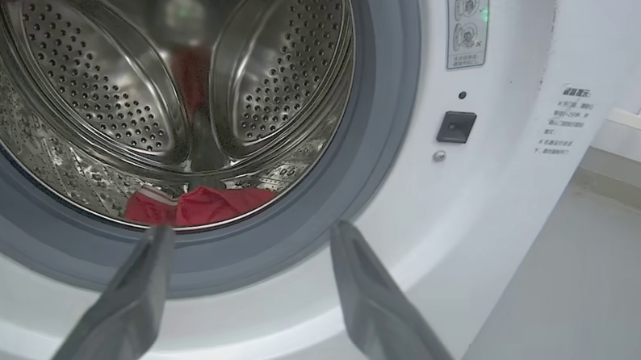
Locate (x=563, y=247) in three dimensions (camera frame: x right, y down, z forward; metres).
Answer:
(0.629, 0.178, 1.112)

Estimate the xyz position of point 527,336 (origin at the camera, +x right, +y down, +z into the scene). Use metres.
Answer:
(0.400, 0.304, 0.807)

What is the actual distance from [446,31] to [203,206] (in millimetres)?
323

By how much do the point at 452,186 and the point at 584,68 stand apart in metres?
0.11

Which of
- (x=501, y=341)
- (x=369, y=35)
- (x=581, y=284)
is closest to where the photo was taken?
(x=369, y=35)

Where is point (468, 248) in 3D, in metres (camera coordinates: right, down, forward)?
(0.118, 0.055, 0.336)

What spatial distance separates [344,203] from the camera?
1.020 feet

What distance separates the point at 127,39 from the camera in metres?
0.60

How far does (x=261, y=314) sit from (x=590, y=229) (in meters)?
1.18

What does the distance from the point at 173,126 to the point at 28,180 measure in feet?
1.22

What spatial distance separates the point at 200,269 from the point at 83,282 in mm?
97

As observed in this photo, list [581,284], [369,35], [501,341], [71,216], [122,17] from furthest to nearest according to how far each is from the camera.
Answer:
[581,284], [501,341], [122,17], [71,216], [369,35]

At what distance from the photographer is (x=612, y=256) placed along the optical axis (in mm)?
1107

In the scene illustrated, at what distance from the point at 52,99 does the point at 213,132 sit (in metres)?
0.27

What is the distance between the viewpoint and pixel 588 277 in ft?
3.32

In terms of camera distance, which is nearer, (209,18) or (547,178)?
(547,178)

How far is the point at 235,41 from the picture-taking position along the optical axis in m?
0.66

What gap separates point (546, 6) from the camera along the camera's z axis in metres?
0.25

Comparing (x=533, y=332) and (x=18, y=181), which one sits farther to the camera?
(x=533, y=332)

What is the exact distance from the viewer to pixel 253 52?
0.67m

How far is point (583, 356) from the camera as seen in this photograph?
2.558ft

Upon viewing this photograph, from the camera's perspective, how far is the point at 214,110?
2.292 ft

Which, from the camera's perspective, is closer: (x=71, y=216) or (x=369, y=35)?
(x=369, y=35)
